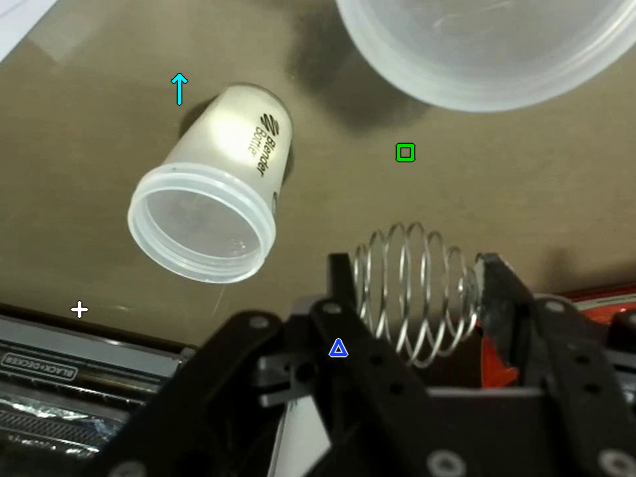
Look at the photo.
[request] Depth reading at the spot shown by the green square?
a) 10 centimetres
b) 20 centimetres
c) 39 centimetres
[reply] c
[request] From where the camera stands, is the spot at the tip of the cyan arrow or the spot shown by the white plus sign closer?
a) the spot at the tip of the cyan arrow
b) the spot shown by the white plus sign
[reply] a
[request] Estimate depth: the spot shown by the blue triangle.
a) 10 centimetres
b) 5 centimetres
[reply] a
